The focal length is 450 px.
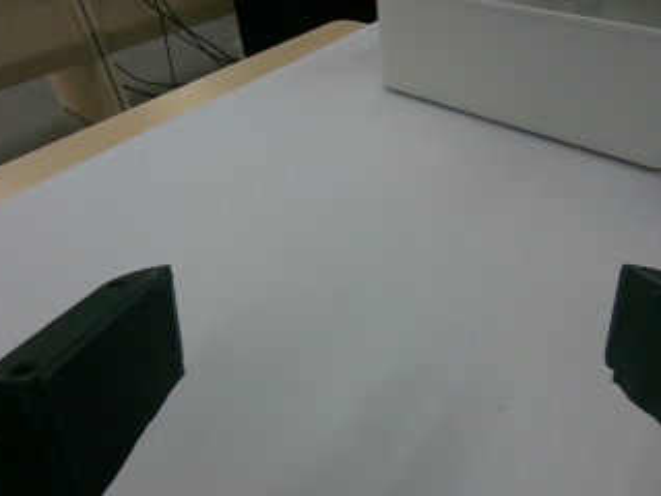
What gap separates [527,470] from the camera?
17.7 cm

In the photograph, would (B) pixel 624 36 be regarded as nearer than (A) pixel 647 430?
No

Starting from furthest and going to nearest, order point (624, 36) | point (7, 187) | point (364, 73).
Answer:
1. point (364, 73)
2. point (7, 187)
3. point (624, 36)

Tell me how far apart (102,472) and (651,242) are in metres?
0.308

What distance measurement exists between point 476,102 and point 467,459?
0.954ft

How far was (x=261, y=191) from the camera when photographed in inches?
12.96

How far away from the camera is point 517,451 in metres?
0.183

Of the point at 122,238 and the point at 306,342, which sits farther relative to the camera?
the point at 122,238

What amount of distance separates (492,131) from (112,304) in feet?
1.183

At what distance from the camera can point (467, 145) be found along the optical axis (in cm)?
36.0

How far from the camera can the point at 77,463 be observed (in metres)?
0.063

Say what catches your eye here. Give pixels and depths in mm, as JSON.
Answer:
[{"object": "white bin", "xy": [583, 77], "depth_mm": 302}]

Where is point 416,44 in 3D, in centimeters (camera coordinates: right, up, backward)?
(7.3, 17.3, -37.7)

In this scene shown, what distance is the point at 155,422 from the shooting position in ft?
0.659

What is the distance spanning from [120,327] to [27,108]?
94.23 inches

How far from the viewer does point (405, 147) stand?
36.3 cm

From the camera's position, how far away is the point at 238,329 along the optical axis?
0.238 m

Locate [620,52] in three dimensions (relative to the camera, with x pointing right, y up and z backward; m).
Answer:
(0.189, 0.127, -0.278)
